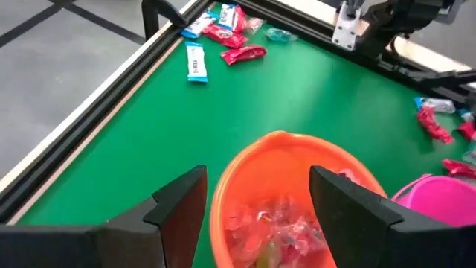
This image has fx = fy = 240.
Q: Which way should the camera turn, left or right, for the pink bucket near (x=440, y=196) to leave the frame before whatever is at the centre of the current view does?
A: left
Q: Suppose the picture is rotated 270 degrees counterclockwise. Is the pink bucket near (x=440, y=196) then in the top or bottom half?
A: bottom
